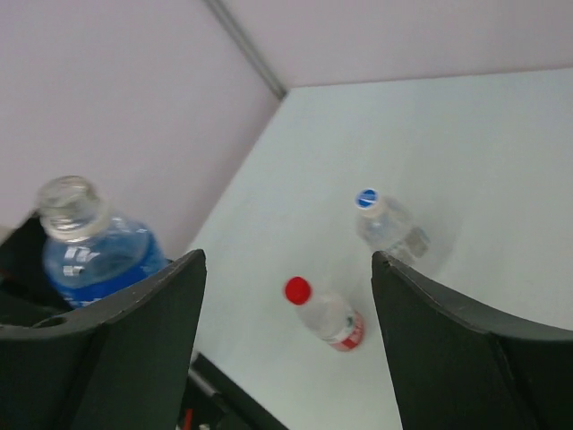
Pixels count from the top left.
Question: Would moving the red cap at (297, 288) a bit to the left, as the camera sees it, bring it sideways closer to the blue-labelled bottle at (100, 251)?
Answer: yes

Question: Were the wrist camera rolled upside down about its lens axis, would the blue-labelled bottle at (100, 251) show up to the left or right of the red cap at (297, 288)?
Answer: right

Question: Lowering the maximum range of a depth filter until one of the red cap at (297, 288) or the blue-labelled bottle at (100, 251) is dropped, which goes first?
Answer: the red cap

